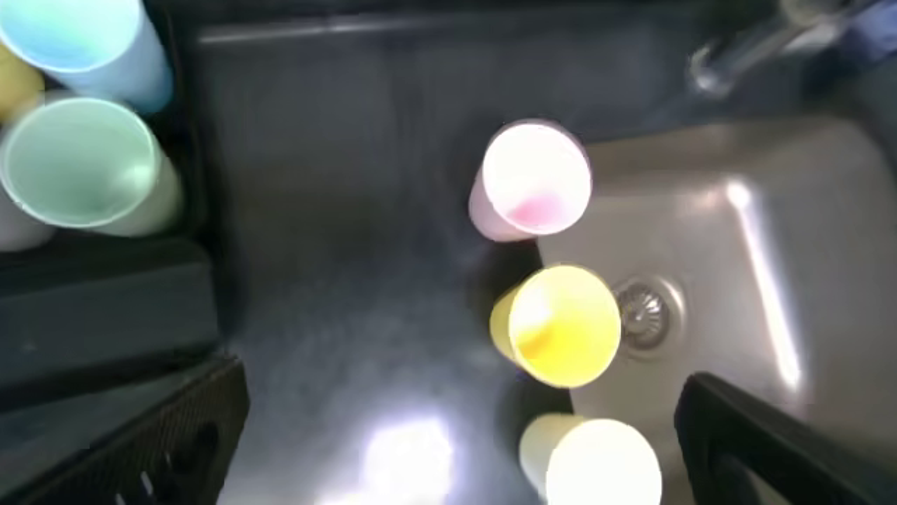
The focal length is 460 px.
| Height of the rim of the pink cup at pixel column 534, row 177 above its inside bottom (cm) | 8.4 cm |
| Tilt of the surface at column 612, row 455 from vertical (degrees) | 66° |
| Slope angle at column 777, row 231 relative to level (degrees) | 1° |
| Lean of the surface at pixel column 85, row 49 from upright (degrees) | 51° |
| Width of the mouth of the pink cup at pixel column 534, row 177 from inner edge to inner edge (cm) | 6.6 cm |
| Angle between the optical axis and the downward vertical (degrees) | 17° |
